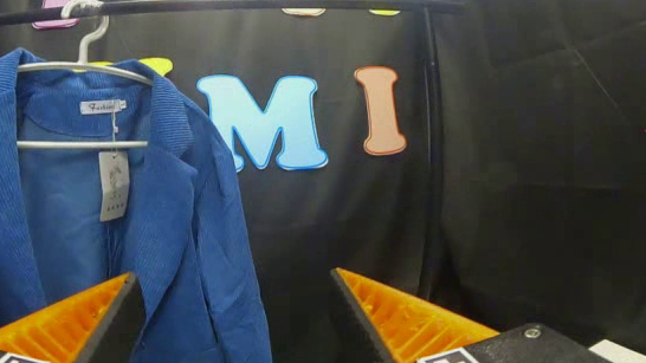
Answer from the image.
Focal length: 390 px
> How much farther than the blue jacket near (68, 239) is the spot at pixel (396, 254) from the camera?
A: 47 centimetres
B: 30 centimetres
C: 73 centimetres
C
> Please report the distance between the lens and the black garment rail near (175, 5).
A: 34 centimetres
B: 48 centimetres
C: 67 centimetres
A
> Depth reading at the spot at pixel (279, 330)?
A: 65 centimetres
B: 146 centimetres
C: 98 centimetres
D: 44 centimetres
C
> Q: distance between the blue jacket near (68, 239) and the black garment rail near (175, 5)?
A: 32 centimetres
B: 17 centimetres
A
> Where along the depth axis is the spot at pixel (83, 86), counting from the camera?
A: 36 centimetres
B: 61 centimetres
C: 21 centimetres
A
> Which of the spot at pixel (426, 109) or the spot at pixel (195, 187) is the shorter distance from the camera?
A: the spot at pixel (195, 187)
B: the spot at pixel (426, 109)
A
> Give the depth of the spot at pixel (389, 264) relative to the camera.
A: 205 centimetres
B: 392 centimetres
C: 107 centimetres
C
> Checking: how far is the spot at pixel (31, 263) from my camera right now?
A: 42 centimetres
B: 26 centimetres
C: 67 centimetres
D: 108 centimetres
B
